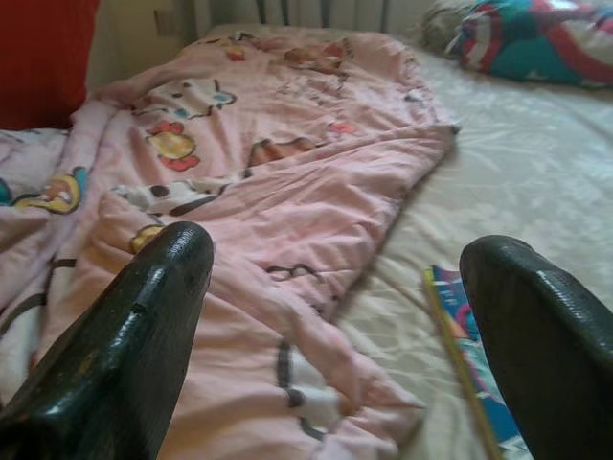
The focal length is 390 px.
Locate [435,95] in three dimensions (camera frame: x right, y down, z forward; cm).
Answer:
(29.4, -32.1, 89.8)

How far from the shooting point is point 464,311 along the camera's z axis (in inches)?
14.82

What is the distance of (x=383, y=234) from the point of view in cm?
44.1

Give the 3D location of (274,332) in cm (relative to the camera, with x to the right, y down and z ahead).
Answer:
(-2.5, 6.9, 26.8)

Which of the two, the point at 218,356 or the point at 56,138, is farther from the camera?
the point at 56,138

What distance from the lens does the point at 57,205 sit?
37.9cm

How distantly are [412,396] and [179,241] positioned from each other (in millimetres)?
263

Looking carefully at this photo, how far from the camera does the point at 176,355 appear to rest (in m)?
0.078

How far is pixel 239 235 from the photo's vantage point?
40.0 centimetres

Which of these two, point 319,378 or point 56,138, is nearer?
point 319,378

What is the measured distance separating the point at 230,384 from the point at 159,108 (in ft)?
1.948

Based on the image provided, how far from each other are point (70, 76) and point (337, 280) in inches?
23.54

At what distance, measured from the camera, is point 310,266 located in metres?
0.354

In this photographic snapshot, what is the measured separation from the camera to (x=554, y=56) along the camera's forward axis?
0.970m

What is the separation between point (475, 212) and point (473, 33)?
2.430 ft

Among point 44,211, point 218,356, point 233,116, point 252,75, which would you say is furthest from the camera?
point 252,75

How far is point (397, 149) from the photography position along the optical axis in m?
0.575

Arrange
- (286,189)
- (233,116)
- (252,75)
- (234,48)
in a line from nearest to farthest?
1. (286,189)
2. (233,116)
3. (252,75)
4. (234,48)

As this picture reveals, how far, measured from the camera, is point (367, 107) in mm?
742

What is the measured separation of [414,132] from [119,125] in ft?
1.564

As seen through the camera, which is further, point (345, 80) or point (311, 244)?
point (345, 80)

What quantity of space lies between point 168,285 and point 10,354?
298mm

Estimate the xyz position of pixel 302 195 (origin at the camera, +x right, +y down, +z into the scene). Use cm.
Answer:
(-0.9, -4.4, 45.6)
